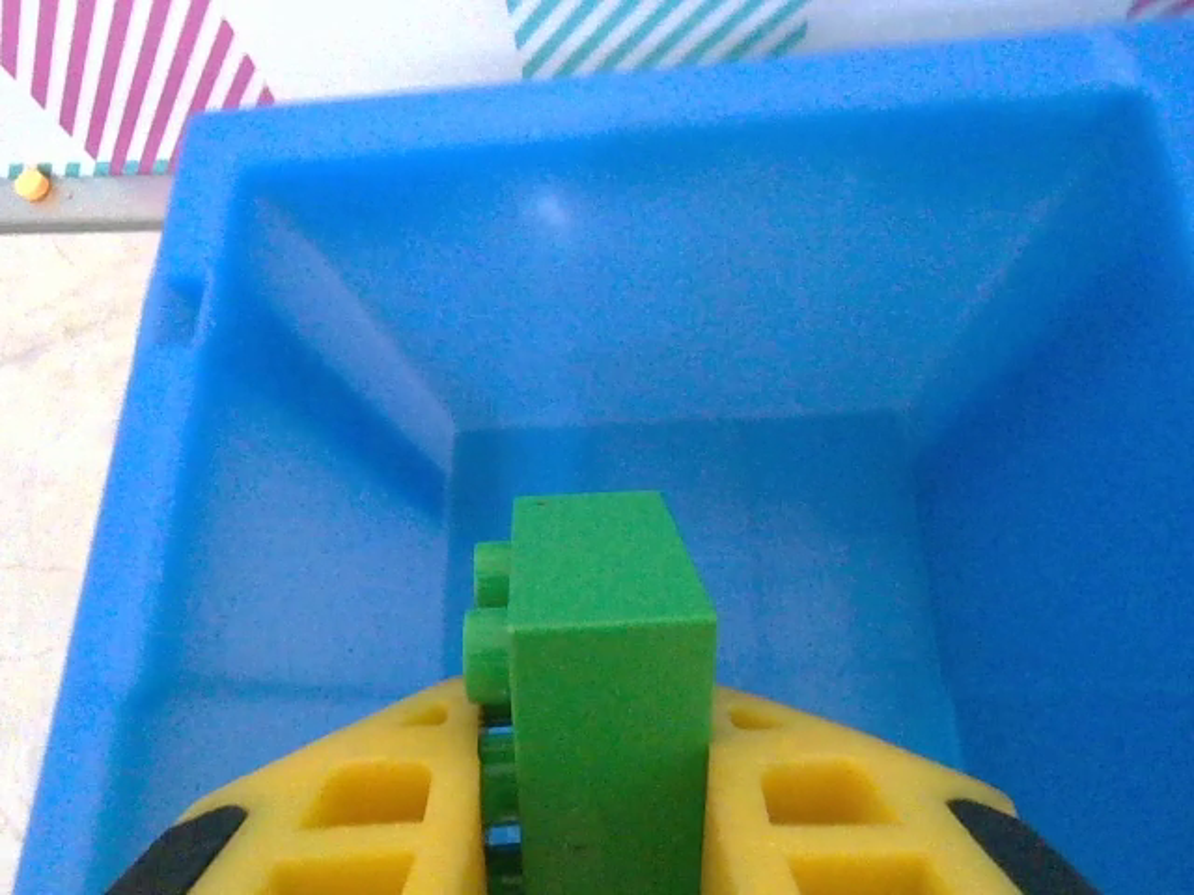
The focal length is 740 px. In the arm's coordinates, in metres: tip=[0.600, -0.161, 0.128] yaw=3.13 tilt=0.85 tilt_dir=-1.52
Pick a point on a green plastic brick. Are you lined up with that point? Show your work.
Green plastic brick: pixel (607, 672)
Spot straight below the gripper: (592, 726)
Error right in the picture ≈ 0.003 m
Error up in the picture ≈ 0.004 m
Picture right, in the arm's axes = (cos(yaw), sin(yaw)) = (cos(3.13), sin(3.13)) = (-1.000, 0.012)
Picture up, in the arm's axes = (-sin(yaw), cos(yaw)) = (-0.012, -1.000)
Move = error right · picture right + error up · picture up = 0.003 · (-1.000, 0.012) + 0.004 · (-0.012, -1.000) = (-0.003, -0.004) m
New position = tip + move = (0.600, -0.161) + (-0.003, -0.004) = (0.597, -0.165) m
Distance to move = √((-0.003)² + (-0.004)²) = 0.005 m
Lined up (within 0.02 m)? 0.005 < 0.02, so yes
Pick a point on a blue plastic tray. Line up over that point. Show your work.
Blue plastic tray: pixel (541, 206)
Spot straight below the gripper: (592, 726)
Error right in the picture ≈ -0.007 m
Error up in the picture ≈ 0.080 m
Picture right, in the arm's axes = (cos(yaw), sin(yaw)) = (cos(3.13), sin(3.13)) = (-1.000, 0.012)
Picture up, in the arm's axes = (-sin(yaw), cos(yaw)) = (-0.012, -1.000)
Move = error right · picture right + error up · picture up = -0.007 · (-1.000, 0.012) + 0.080 · (-0.012, -1.000) = (0.006, -0.080) m
New position = tip + move = (0.600, -0.161) + (0.006, -0.080) = (0.606, -0.241) m
Distance to move = √(0.006² + (-0.080)²) = 0.080 m
Lined up to begin with (within 0.02 m)? 0.080 ≥ 0.02, so no
